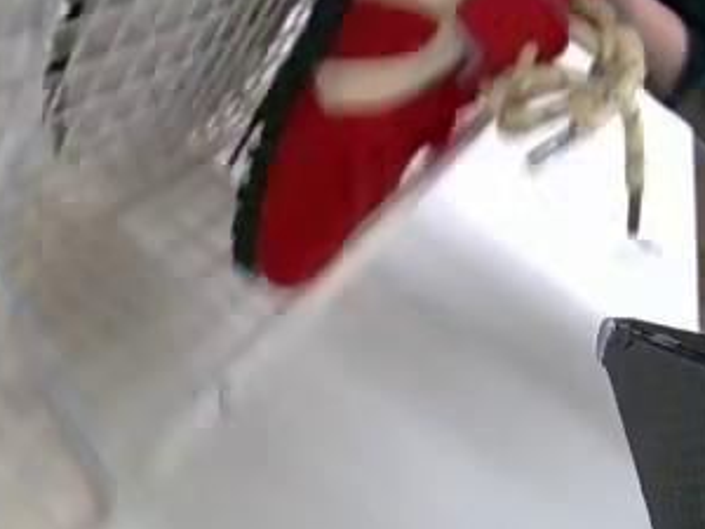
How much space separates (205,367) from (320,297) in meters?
0.076

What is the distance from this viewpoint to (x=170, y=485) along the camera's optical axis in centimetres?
26.6

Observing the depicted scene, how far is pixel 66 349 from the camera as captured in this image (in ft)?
0.913

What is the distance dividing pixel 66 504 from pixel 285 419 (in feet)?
0.295

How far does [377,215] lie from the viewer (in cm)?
29.2

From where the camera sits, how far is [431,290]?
418 mm

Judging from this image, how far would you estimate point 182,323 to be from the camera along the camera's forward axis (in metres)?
0.316

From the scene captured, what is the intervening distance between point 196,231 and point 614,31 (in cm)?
16.6

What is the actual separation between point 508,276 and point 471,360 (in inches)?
3.21

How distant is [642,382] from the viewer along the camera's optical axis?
10.1 centimetres

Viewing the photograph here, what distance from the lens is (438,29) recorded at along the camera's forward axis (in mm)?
246

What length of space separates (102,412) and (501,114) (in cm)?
14.4

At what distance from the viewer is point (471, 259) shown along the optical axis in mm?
459

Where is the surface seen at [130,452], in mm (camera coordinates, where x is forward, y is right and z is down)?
(265, -65, 56)

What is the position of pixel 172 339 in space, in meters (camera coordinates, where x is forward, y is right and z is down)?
(0.307, -0.060, 0.026)

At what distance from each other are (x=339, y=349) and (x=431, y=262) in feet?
0.315

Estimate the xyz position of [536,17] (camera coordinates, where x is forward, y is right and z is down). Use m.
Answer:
(0.248, 0.046, -0.063)

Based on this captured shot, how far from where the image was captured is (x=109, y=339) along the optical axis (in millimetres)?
291
